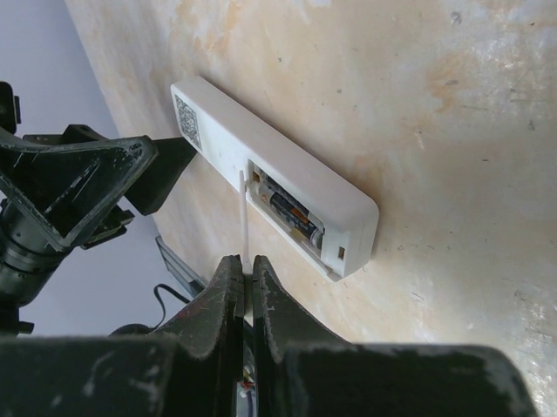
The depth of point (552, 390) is 0.111 m.
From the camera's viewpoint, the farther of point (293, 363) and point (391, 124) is point (391, 124).
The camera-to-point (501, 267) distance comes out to 0.108 m.
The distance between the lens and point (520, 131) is 0.089 m.
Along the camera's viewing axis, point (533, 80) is 0.083 m out.
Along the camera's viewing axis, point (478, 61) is 0.090 m out.
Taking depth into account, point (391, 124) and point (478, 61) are 0.033 m apart.
